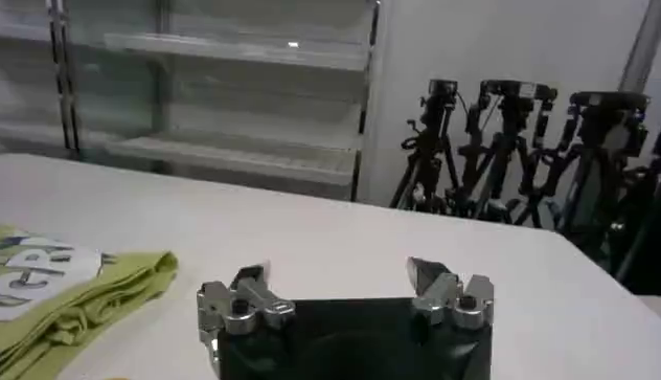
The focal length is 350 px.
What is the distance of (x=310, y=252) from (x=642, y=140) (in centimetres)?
113.0

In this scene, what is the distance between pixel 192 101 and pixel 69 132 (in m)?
0.515

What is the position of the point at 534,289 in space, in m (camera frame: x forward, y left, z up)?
(0.451, -0.271, -0.132)

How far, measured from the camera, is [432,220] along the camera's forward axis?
655 millimetres

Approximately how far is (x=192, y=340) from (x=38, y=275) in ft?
0.602

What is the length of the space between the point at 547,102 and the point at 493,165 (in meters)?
0.292

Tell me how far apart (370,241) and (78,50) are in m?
1.188

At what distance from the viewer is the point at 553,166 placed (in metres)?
1.308

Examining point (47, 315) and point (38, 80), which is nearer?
point (47, 315)

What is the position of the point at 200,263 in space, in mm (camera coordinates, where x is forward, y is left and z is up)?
(429, 162, -91)

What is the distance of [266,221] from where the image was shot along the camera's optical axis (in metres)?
0.574

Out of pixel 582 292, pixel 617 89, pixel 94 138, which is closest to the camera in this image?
pixel 582 292

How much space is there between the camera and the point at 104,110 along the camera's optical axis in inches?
50.15

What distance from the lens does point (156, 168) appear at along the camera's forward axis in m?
1.611

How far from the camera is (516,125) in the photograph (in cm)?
117.6

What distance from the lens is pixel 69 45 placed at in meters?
1.101

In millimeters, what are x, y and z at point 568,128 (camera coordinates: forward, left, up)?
(1314, -915, 237)

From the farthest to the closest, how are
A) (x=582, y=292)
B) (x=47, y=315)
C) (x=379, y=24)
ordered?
(x=379, y=24) > (x=582, y=292) > (x=47, y=315)

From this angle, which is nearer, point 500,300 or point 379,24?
point 500,300

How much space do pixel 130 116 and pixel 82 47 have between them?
0.318 metres

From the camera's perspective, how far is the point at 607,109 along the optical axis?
1111mm

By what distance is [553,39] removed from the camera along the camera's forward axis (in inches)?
57.09
